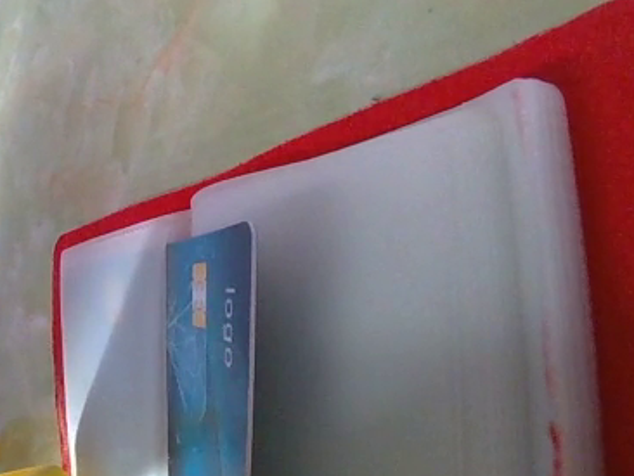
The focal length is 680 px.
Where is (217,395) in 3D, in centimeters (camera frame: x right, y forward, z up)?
(-1.6, 10.5, -2.5)

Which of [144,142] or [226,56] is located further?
[144,142]

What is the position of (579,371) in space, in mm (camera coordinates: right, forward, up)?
(28, 76, -14)

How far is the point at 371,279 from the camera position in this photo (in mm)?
95

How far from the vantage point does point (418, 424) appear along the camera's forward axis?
0.087 meters

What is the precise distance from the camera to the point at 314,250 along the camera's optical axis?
104 millimetres

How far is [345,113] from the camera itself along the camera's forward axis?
0.373 feet

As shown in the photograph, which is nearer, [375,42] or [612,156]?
[612,156]

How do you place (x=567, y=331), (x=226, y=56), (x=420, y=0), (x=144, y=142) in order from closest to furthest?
(x=567, y=331), (x=420, y=0), (x=226, y=56), (x=144, y=142)

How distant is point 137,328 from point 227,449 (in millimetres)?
51

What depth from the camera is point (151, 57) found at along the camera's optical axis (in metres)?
0.168

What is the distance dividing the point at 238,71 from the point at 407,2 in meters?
0.043

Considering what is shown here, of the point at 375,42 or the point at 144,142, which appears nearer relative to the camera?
the point at 375,42

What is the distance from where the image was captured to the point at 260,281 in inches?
4.42

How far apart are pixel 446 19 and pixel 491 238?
35mm

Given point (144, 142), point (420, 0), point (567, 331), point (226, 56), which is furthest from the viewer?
point (144, 142)

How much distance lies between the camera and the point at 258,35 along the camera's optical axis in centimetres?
13.5

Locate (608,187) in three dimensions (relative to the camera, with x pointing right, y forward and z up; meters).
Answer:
(0.031, 0.078, 0.005)

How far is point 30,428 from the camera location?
0.206 metres

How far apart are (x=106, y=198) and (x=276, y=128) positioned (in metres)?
0.072

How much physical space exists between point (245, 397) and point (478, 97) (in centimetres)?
5.1

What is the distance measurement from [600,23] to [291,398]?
0.214ft

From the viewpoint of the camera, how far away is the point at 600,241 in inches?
3.06
